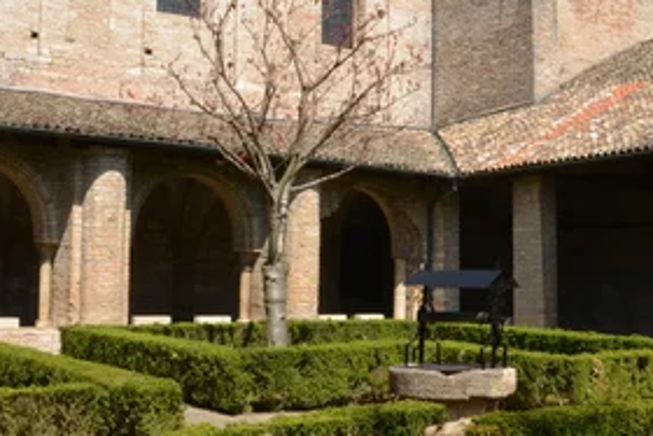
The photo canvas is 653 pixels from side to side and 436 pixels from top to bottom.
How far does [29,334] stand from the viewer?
17.7 metres

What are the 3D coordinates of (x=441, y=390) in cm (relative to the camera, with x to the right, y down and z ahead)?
(132, 197, 1061)

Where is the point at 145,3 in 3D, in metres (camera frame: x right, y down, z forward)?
(-3.99, -4.77, 21.26)

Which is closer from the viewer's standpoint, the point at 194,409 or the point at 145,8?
the point at 194,409

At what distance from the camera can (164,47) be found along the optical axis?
21.5 meters

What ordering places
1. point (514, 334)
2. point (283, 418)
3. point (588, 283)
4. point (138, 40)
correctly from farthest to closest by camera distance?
point (588, 283)
point (138, 40)
point (514, 334)
point (283, 418)

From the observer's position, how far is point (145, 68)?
69.3 feet

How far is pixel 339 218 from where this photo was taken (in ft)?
91.1

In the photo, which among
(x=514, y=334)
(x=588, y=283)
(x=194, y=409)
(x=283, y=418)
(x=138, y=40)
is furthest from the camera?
(x=588, y=283)

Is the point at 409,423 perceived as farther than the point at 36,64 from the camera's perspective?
No

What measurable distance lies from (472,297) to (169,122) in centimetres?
964

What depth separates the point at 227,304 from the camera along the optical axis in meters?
26.9

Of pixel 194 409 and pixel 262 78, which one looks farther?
pixel 262 78

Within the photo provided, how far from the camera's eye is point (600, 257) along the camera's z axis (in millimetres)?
24463

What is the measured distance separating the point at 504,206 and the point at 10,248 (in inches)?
523

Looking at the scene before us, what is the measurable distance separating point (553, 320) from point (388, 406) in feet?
42.7

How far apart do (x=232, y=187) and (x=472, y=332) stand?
20.8 ft

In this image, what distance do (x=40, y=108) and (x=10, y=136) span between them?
2.89ft

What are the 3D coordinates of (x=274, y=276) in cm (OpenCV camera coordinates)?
(-85, 96, 1550)

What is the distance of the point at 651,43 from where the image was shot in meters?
25.1

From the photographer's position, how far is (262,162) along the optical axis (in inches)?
632

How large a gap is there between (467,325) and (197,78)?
882cm

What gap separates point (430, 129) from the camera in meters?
26.4
